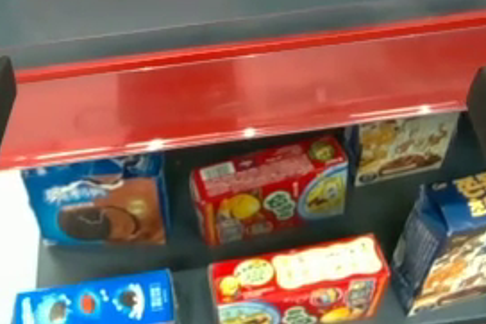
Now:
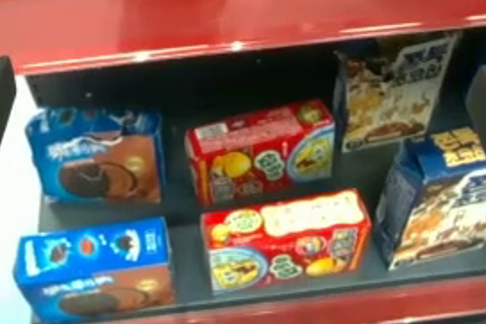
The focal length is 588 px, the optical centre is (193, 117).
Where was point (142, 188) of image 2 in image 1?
[145, 231]
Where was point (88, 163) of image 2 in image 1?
[88, 207]
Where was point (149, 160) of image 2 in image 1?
[152, 202]
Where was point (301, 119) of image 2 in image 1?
[312, 157]
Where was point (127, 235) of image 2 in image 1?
[131, 290]
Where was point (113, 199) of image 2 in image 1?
[115, 242]
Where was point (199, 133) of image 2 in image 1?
[204, 174]
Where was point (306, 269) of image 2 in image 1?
[320, 319]
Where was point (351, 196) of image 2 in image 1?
[367, 242]
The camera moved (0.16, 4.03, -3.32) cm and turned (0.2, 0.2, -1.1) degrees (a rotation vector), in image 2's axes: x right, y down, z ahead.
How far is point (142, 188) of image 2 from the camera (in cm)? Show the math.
Match in image 1: (145, 231)
Lens distortion: small
Without the rotation = (145, 231) rotated by (-0.2, -0.2, 1.1) degrees = (141, 232)
Parallax in y = 232 - 188 = 44 px
Pixels from centre = 232 - 117 = 115 px
Depth = (focal length · move down - pixels from centre · move ahead) / parallax = (588 · 4.03 - 115 · (-3.32)) / 44 = (2369.64 - (-381.8)) / 44 = 2751.44 / 44 = 62.5 cm
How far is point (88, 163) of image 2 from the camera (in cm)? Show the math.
Match in image 1: (88, 207)
Lens distortion: small
Without the rotation = (88, 207) rotated by (-0.2, -0.2, 1.1) degrees = (84, 207)
Parallax in y = 207 - 163 = 44 px
Pixels from centre = 207 - 117 = 90 px
Depth = (focal length · move down - pixels from centre · move ahead) / parallax = (588 · 4.03 - 90 · (-3.32)) / 44 = (2369.64 - (-298.8)) / 44 = 2668.44 / 44 = 60.6 cm
